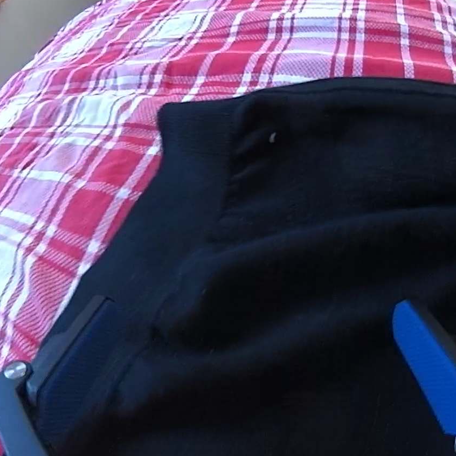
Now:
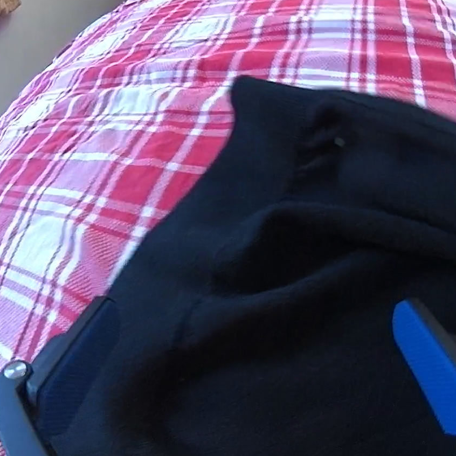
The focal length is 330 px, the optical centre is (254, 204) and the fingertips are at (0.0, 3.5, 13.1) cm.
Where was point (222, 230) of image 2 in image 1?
[163, 270]
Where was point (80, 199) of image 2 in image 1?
[32, 225]
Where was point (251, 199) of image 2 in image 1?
[190, 228]
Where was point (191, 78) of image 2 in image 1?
[157, 84]
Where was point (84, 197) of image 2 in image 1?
[36, 223]
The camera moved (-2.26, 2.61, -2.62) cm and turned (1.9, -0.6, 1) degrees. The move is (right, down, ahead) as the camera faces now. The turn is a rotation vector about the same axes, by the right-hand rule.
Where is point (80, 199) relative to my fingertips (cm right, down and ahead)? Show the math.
Match in image 1: (32, 225)
Lens distortion: too large to triangulate
Depth by eye ~ 21.2 cm
Right of the camera ~ -12.4 cm
Down from the camera ~ -0.4 cm
Offset = (right, down, depth) - fingertips = (-12.4, -0.4, 21.2) - (0.0, 3.5, 13.1) = (-12.4, -3.9, 8.1) cm
Would the fingertips close on that exact spot? no
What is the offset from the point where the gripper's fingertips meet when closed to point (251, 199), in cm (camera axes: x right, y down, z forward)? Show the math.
Match in image 1: (190, 228)
Lens distortion: small
Corrected for the turn = (190, 228) rotated by (-1.9, 0.6, -1) degrees = (194, 240)
Shift in x = 194 - 251 = -57 px
Pixels from centre = 194 - 254 = -60 px
Depth = (focal length * move right - pixels from centre * move ahead) / shift = (330 * (-2.26) - (-60) * (-2.62)) / (-57) = (-745.8 - 157.2) / (-57) = -903 / (-57) = 15.8 cm
Right of the camera = (x - centre x) * depth / focal length = (251 - 254) * 15.8 / 330 = -0.1 cm
Down from the camera = (y - centre y) * depth / focal length = (199 - 204) * 15.8 / 330 = -0.2 cm
Offset = (right, down, depth) - fingertips = (-0.1, -0.2, 15.8) - (0.0, 3.5, 13.1) = (-0.1, -3.7, 2.7) cm
Would the fingertips close on that exact spot? no
